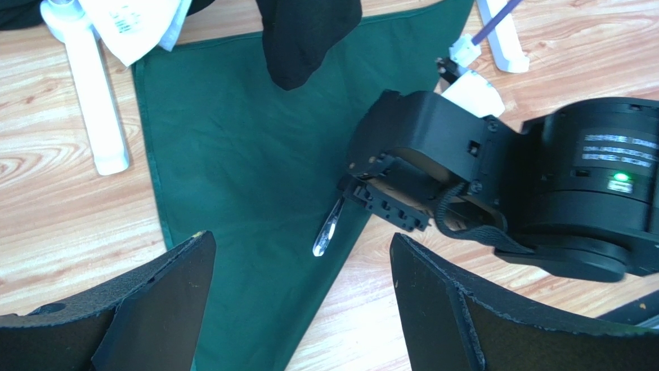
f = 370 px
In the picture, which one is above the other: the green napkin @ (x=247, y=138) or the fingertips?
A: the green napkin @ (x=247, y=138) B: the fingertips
A
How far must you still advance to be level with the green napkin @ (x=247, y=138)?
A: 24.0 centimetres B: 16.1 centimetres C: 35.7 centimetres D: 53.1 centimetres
A
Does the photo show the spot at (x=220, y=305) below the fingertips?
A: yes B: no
A
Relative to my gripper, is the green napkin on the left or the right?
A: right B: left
B
